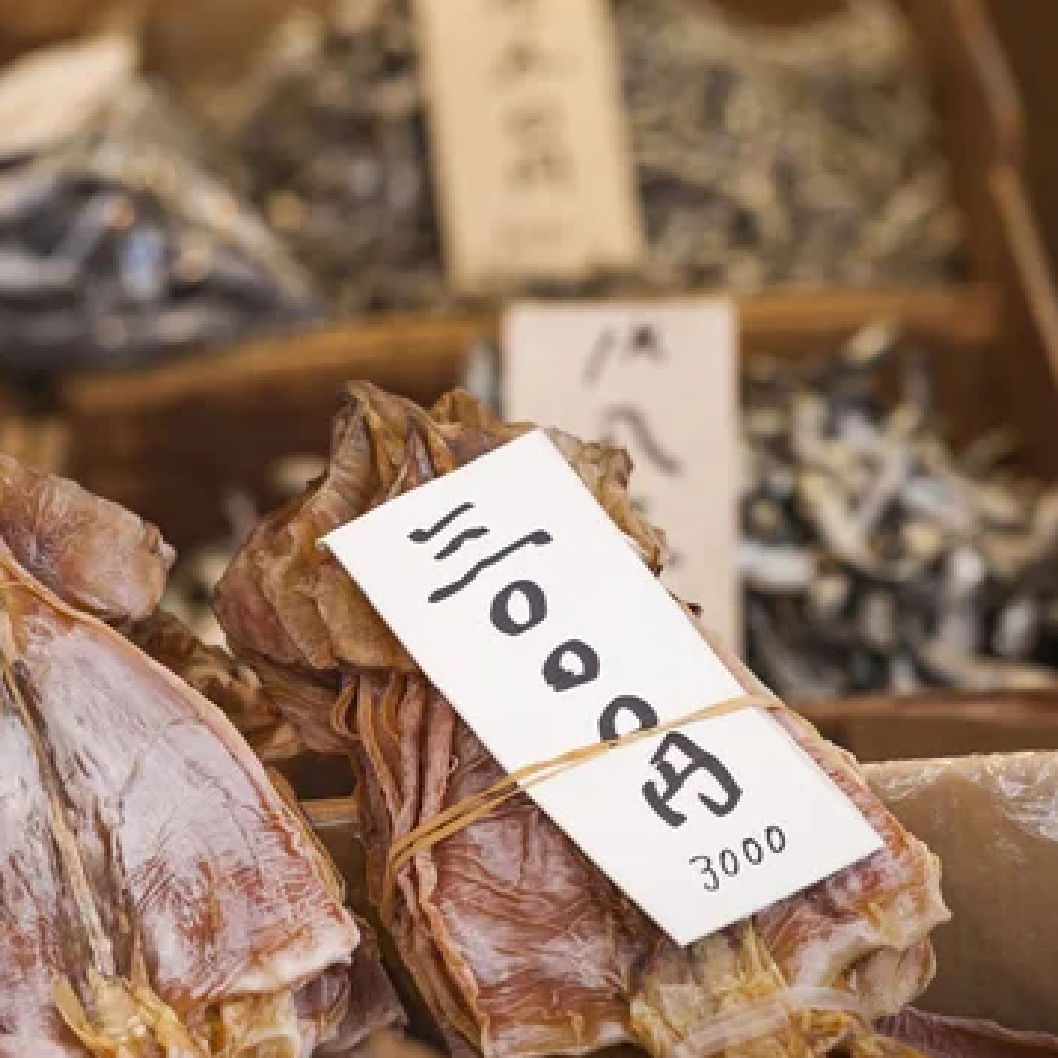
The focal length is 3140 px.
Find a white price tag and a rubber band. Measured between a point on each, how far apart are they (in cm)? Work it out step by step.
White price tag: at (592, 679), depth ≈ 87.8 cm
Rubber band: at (536, 777), depth ≈ 86.6 cm
Gap in the image plane ≈ 3.1 cm
Depth gap = 87.8 - 86.6 = 1.2 cm
Total distance = √(gap in the image plane² + depth gap²) = √(3.1² + 1.2²) = 3.3 cm
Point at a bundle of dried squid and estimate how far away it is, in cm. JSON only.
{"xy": [37, 806], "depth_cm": 87.6}
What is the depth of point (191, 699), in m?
0.88
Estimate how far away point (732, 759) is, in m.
0.88
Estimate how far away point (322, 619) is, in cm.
88.5
